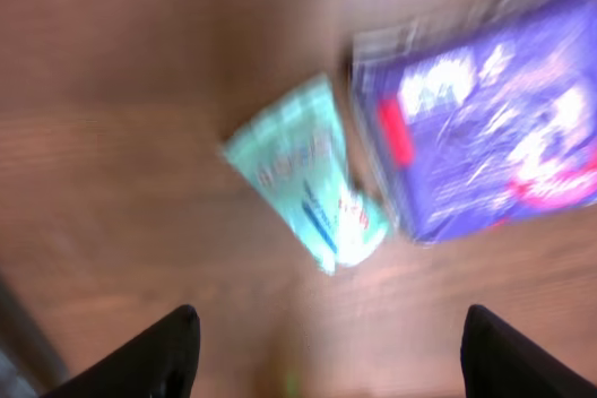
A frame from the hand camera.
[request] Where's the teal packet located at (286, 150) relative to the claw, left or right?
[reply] Left
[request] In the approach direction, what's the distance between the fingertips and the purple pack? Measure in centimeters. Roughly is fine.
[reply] 13cm
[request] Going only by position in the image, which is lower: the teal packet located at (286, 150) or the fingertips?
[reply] The fingertips
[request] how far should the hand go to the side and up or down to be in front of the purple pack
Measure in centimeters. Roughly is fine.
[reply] Right 9cm / up 3cm
